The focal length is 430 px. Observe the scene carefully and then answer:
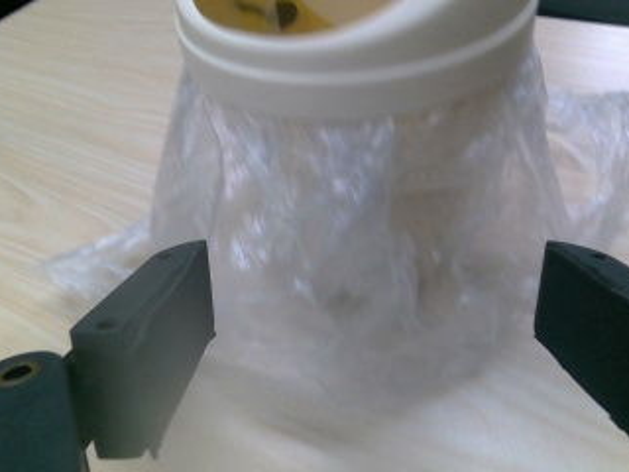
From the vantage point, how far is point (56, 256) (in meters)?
0.279

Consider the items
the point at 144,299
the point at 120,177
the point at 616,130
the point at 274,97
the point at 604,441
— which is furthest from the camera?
the point at 120,177

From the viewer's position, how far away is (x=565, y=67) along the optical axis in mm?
332

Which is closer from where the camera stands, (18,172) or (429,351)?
(429,351)

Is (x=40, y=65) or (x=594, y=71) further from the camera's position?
(x=40, y=65)

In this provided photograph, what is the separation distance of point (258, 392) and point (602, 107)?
251 mm

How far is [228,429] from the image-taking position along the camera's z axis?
0.668ft

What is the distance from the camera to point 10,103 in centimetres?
40.3

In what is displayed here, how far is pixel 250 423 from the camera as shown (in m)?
0.204

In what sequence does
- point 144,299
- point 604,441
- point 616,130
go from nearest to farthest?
1. point 144,299
2. point 604,441
3. point 616,130

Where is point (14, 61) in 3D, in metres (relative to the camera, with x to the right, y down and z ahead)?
(-0.307, -0.179, 0.452)

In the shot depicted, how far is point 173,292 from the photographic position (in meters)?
0.080

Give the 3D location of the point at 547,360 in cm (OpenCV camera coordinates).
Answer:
(11.3, 6.1, 20.1)

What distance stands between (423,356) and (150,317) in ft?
0.551

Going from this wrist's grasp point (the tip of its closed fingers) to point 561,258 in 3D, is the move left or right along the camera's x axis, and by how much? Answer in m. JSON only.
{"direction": "right", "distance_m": 0.036}

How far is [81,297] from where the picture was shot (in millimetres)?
259

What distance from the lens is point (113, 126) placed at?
36.0 cm

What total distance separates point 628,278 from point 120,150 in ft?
1.132

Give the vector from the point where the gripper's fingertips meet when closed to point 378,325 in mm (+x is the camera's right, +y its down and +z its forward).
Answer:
(19, 39, 106)

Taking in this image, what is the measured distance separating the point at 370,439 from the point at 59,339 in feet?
0.587

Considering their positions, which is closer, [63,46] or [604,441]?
[604,441]

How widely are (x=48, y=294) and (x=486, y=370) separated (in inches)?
9.99

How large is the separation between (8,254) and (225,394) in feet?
0.611

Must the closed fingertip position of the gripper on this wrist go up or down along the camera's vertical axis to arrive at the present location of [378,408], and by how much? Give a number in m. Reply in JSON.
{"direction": "down", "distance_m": 0.075}

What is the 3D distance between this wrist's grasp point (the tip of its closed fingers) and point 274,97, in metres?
0.060

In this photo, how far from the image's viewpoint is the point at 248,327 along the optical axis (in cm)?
22.4

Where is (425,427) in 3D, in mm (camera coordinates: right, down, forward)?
(51, 87, 191)
